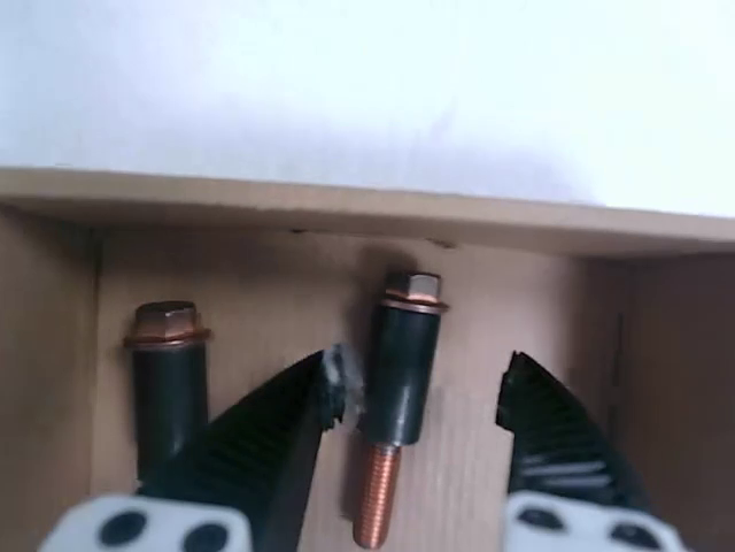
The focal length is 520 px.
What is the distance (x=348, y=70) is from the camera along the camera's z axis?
0.145 m

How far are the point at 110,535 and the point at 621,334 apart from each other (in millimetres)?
134

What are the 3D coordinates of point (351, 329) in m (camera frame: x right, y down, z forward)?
(-0.007, 0.015, 0.147)

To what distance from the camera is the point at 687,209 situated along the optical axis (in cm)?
15.5

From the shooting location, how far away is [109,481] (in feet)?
0.469

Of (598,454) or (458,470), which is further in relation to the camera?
(458,470)

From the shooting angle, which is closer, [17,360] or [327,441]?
[17,360]

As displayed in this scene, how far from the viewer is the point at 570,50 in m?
0.151

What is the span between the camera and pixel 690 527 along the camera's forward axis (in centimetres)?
12.2

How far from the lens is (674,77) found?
0.155m

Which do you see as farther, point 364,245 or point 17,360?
point 364,245

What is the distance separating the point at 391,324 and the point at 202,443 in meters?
0.055

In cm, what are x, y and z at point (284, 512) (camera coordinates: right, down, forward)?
(-1.6, 4.0, 8.8)

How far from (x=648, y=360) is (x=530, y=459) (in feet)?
0.228

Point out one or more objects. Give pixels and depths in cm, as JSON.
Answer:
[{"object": "black sleeve", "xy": [402, 368], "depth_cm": 13.2}]

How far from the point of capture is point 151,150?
142mm

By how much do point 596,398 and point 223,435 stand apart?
0.110 meters

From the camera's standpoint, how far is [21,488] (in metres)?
0.111
